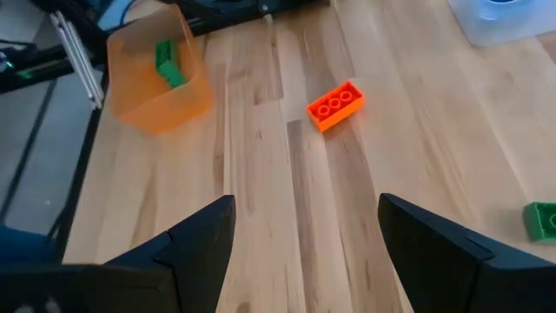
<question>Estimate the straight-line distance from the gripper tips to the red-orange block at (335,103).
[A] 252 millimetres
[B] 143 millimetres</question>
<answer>A</answer>
